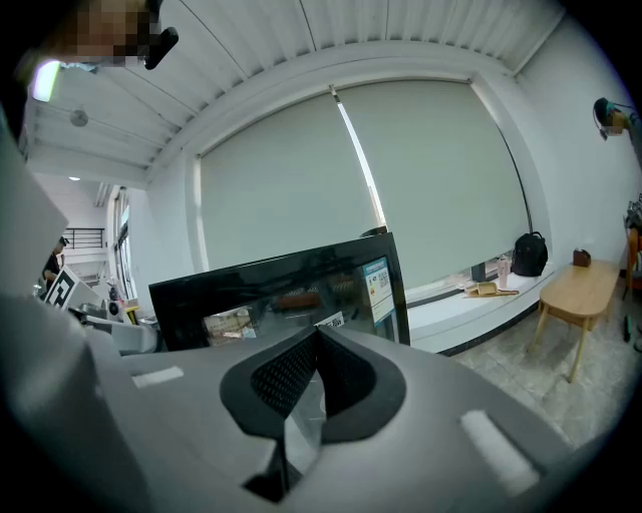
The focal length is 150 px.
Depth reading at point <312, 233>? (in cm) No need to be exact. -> about 119 centimeters
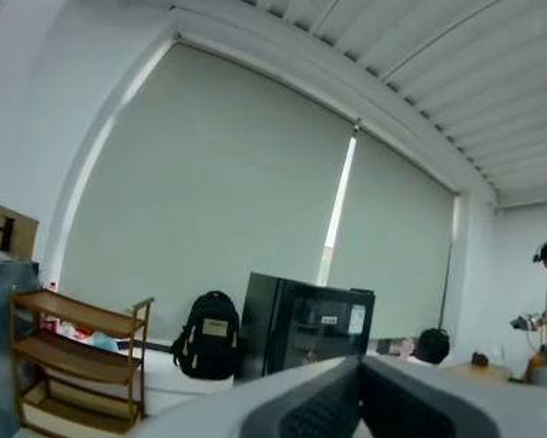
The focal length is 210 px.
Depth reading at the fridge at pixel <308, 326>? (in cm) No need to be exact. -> about 60 centimeters
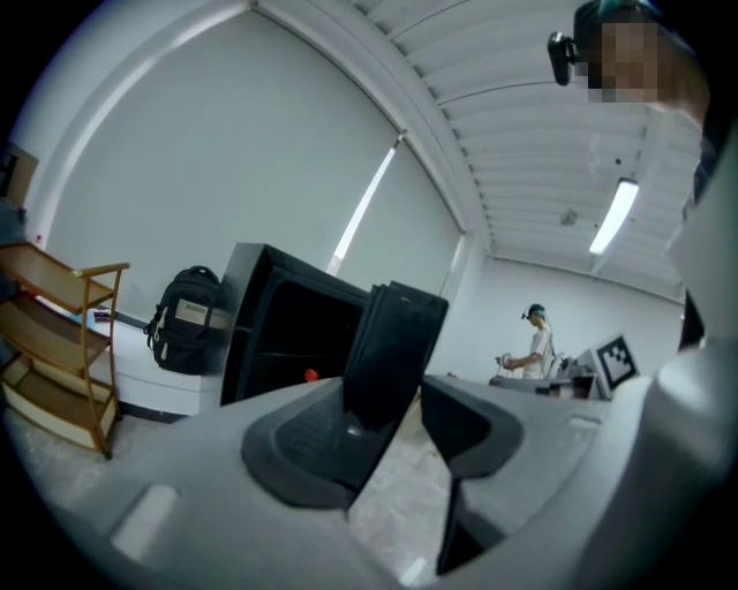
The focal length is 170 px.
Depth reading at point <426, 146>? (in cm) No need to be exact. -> about 132 centimeters
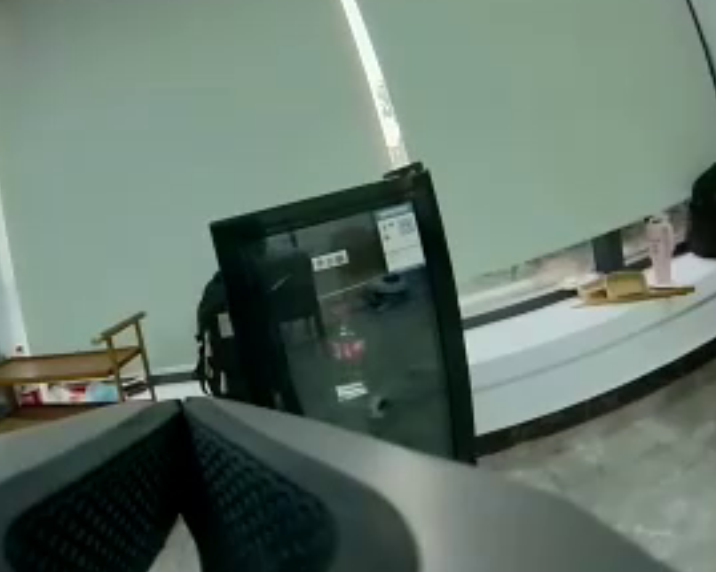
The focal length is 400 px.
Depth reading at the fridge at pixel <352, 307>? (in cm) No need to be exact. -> about 71 centimeters
